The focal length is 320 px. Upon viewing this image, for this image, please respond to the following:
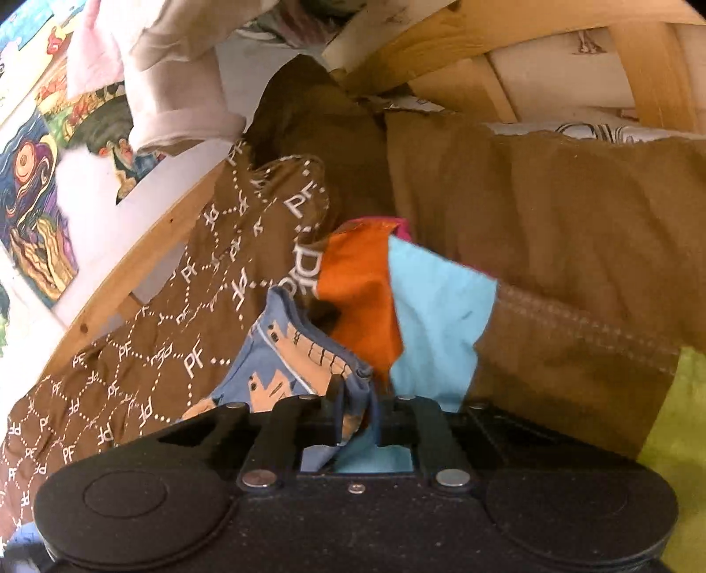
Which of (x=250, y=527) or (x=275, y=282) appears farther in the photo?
(x=275, y=282)

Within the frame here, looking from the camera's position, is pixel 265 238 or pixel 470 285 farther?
pixel 265 238

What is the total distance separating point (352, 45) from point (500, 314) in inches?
18.97

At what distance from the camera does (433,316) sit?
12.4cm

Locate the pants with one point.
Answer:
(287, 366)

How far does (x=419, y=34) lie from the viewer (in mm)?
245

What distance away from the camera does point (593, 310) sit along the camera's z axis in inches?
2.85

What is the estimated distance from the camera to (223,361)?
28.7 centimetres

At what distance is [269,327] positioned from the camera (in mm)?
217

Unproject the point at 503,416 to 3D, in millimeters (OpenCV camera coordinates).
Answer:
(42, 32, 85)

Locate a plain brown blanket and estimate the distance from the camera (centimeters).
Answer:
[551,246], 9.2 centimeters

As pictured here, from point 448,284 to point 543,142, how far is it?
0.278ft

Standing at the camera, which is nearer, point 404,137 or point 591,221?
point 591,221

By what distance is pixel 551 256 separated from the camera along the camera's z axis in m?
0.09

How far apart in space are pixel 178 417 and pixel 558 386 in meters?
0.33

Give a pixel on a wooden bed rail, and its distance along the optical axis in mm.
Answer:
(146, 269), 496 mm

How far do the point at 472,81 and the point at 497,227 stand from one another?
0.23 meters

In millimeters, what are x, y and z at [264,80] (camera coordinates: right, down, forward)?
(-177, -419, 501)

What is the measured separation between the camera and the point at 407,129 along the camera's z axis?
0.724 feet

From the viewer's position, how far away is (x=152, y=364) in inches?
14.33
